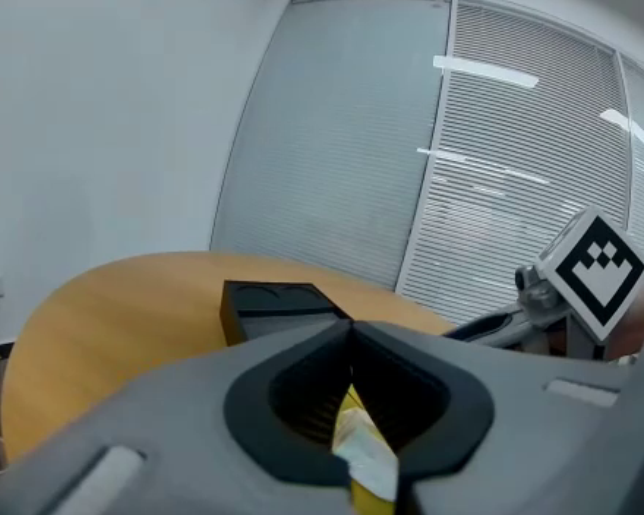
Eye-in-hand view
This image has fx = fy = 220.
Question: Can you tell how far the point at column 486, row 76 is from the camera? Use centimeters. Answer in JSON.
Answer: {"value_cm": 66.6}

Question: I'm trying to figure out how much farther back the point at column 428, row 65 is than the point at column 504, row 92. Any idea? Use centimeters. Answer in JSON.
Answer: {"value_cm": 11.3}

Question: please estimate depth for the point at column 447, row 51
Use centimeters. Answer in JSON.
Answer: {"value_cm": 71.1}

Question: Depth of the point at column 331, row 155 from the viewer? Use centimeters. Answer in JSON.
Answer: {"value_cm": 99.8}

